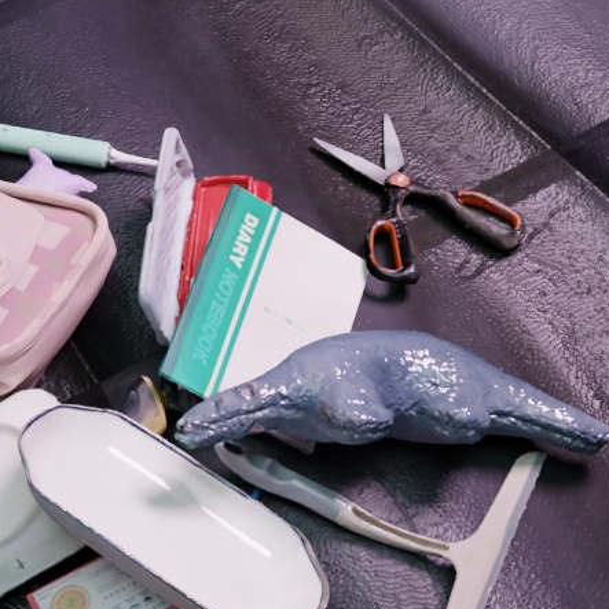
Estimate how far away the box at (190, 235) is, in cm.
112.8
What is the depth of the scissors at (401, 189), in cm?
117.8
